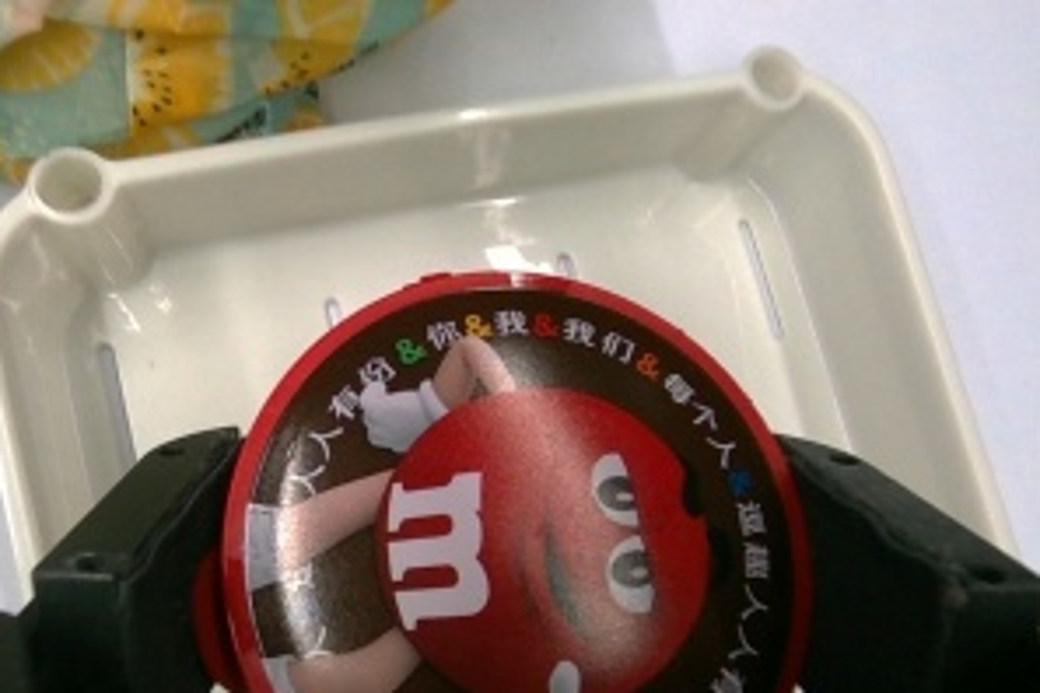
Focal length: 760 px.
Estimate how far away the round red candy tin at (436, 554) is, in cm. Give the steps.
Physical size ~ 6.1 cm
Endpoints: (225, 554), (803, 554)
Apparent size = 803 - 225 = 578 px
Distance from the camera = focal length * physical size / apparent size = 760 * 6.1 / 578 = 8.0 cm
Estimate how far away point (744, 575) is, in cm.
8.1
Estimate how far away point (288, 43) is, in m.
0.149
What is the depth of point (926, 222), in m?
0.233
